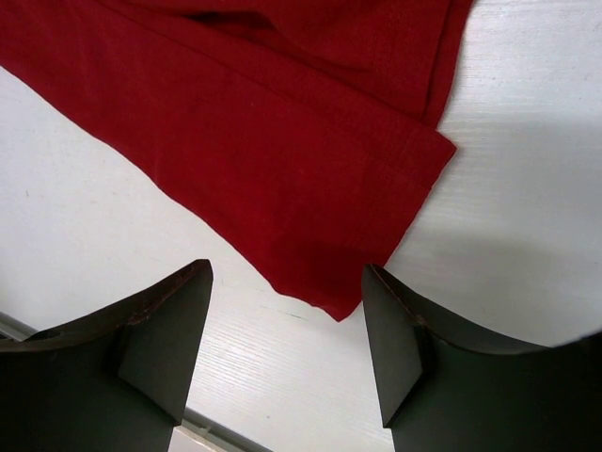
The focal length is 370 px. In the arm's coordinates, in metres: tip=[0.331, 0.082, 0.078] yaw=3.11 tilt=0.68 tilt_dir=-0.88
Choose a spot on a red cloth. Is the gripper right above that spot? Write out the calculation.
Red cloth: pixel (280, 117)
Where the gripper would land: (342, 225)
Error right in the picture: about -0.036 m
Error up in the picture: about 0.055 m
Picture right, in the arm's axes = (cos(yaw), sin(yaw)) = (cos(3.11), sin(3.11)) = (-1.000, 0.032)
Picture up, in the arm's axes = (-sin(yaw), cos(yaw)) = (-0.032, -1.000)
Move = error right * picture right + error up * picture up = -0.036 * (-1.000, 0.032) + 0.055 * (-0.032, -1.000) = (0.034, -0.056) m
Target = tip + move = (0.331, 0.082) + (0.034, -0.056) = (0.365, 0.026) m
Length of the move = sqrt(0.034^2 + (-0.056)^2) = 0.066 m
Lined up (within 0.02 m)? 0.066 >= 0.02, so no
